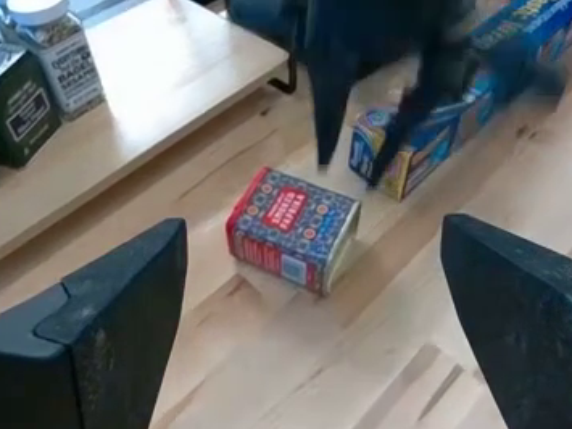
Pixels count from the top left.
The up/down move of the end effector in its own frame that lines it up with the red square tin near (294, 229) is 4.7 inches down.
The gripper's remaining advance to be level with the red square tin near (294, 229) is 8.7 inches.
